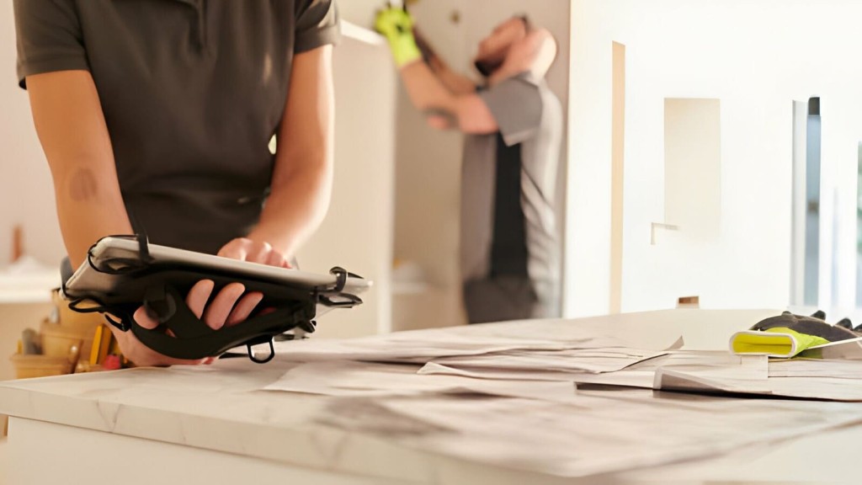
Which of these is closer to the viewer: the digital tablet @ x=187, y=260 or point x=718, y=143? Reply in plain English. Weighing the digital tablet @ x=187, y=260 against point x=718, y=143 for camera distance, the nearer is the digital tablet @ x=187, y=260.
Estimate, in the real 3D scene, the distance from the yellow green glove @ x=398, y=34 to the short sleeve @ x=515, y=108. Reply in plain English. The straight-line distance between the yellow green glove @ x=398, y=34 and the short sleeve @ x=515, y=108 is 1.2 ft.
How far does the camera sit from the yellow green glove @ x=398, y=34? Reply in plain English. The distance from the camera to the yellow green glove @ x=398, y=34 is 10.7 ft.
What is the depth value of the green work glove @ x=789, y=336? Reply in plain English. The green work glove @ x=789, y=336 is at a depth of 4.7 ft.
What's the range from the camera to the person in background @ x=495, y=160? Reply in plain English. Relative to the camera, the person in background @ x=495, y=160 sits at a depth of 10.8 ft.
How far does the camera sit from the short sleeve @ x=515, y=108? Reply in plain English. From the lens, the short sleeve @ x=515, y=108 is about 11.0 ft away.
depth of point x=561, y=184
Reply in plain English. In this image, the depth of point x=561, y=184 is roughly 10.6 ft.
